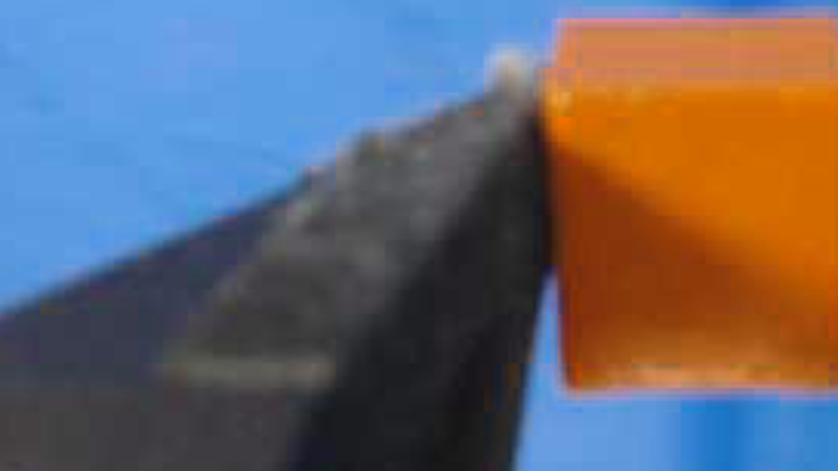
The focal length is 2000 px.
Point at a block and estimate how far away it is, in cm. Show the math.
Position in the image: (710, 195)
Edges: (704, 19), (708, 389)
Apparent size = √((708 - 704)² + (389 - 19)²) = 370 px
Physical size ≈ 2.9 cm
Distance from the camera = focal length · physical size / apparent size = 2000 · 2.9 / 370 = 15.7 cm
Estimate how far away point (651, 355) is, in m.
0.154
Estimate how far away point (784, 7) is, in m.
0.388
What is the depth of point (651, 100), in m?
0.147
